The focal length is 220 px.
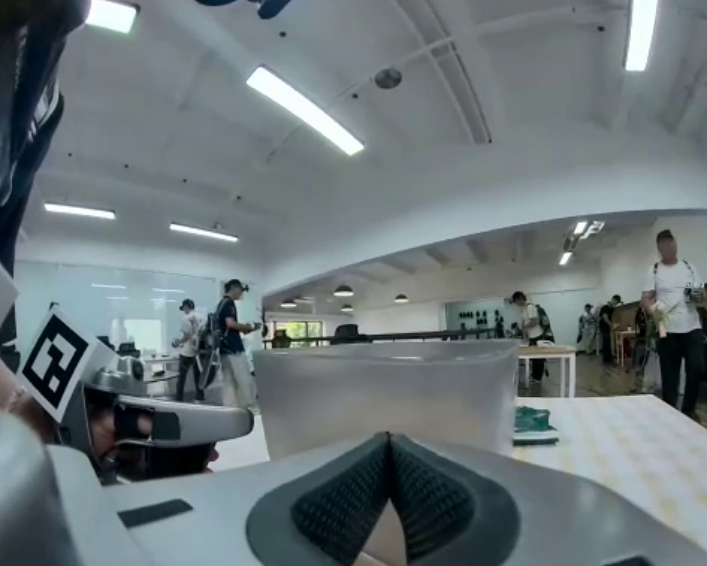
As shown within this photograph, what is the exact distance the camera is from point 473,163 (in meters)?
2.98

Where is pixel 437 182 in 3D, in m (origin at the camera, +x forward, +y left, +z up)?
(3.339, -1.267, 1.618)

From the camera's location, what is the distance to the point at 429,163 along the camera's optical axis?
134.66 inches

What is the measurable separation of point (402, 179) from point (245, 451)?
4.09m

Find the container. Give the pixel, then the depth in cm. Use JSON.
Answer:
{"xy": [386, 392], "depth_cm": 15.8}

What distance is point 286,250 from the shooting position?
5740mm

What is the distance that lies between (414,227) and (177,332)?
18.628 ft

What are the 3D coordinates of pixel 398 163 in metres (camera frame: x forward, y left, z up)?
(3.784, -0.730, 2.122)

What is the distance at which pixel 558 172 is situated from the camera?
2183 millimetres

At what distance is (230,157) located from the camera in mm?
3625

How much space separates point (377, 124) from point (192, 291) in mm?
5366

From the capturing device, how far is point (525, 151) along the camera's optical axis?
2481 millimetres

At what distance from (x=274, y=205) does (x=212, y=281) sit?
252.6 centimetres

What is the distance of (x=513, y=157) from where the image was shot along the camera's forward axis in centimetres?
259.5

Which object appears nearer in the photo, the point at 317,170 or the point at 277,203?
the point at 317,170

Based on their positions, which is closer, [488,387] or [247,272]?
[488,387]

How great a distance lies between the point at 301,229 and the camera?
17.571 feet

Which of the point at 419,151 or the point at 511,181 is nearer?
the point at 511,181
